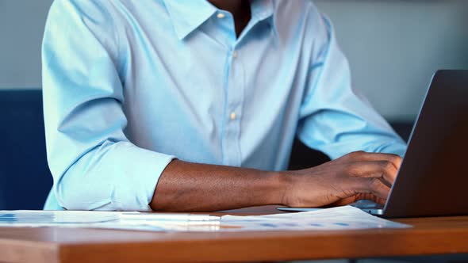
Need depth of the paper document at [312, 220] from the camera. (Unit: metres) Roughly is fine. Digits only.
1.5
